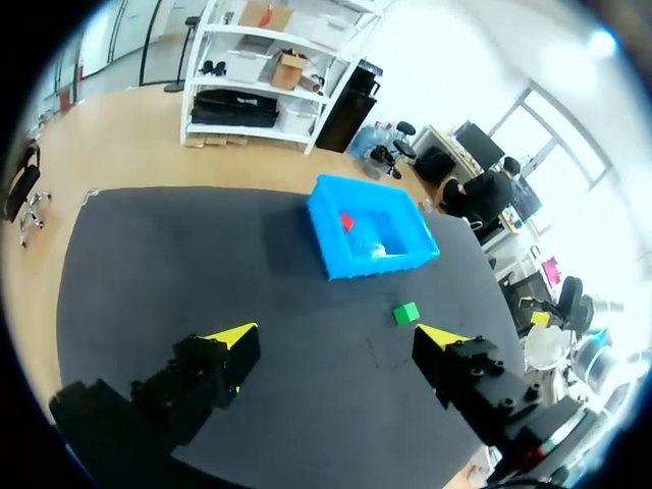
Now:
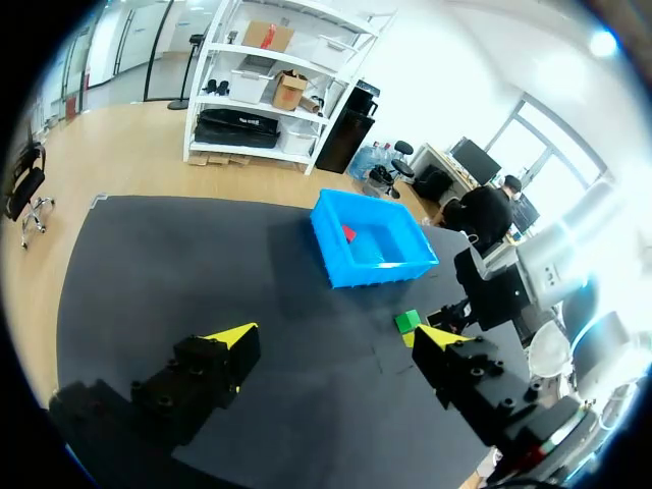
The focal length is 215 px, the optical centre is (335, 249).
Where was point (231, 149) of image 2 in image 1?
[229, 129]
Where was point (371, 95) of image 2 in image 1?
[373, 74]
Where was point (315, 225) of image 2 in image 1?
[312, 213]
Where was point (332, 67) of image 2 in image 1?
[333, 46]
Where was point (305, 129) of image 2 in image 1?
[305, 108]
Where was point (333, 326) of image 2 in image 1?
[330, 320]
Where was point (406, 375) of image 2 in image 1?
[403, 369]
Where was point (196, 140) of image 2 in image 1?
[193, 121]
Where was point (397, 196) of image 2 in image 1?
[399, 176]
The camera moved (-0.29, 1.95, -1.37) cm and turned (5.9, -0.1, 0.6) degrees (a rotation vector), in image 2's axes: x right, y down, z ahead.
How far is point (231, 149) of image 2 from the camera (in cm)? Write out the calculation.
In image 1: (229, 129)
Lens distortion: too large to triangulate
Depth by eye: about 141.6 cm
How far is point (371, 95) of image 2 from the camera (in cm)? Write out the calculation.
In image 1: (373, 74)
Lens distortion: too large to triangulate
Depth by eye: about 159.9 cm
